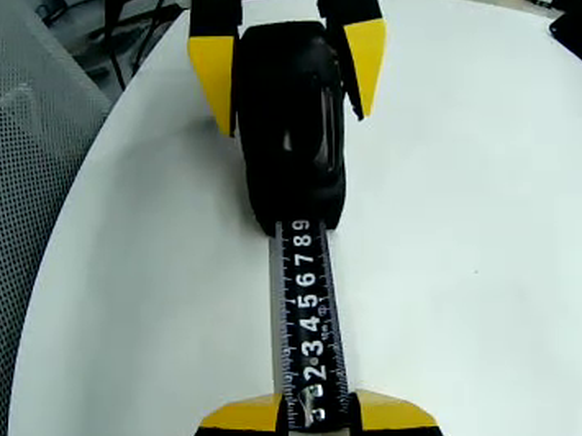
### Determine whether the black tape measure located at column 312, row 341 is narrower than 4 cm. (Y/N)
Y

